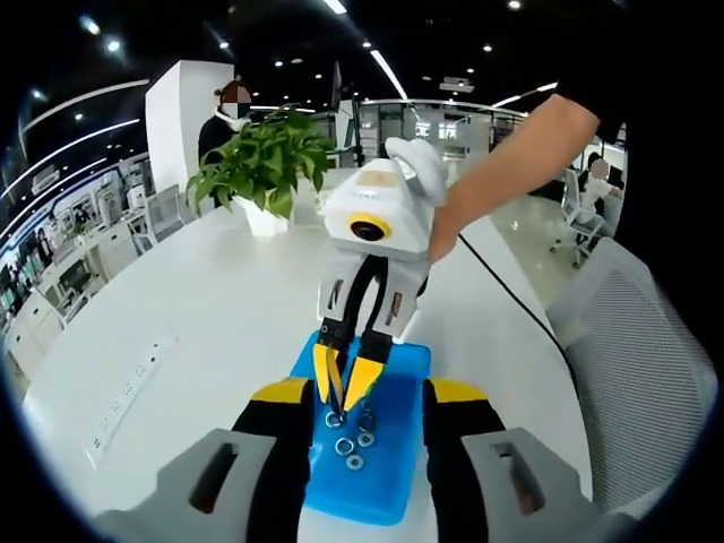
Prompt: I'm wondering how far the blue container located at column 390, row 474 is from the potted plant located at column 266, row 165.
Response: roughly 537 mm

Prompt: Seen from the camera, which is farther off, the blue container located at column 390, row 474 or pixel column 222, row 334?
Response: pixel column 222, row 334

Prompt: Distance to the potted plant located at column 266, row 165 exceeds distance to pixel column 542, row 428 by how much?
Response: roughly 275 mm

Prompt: How far is pixel column 256, row 380 to pixel column 542, row 428?
Response: roughly 327 mm

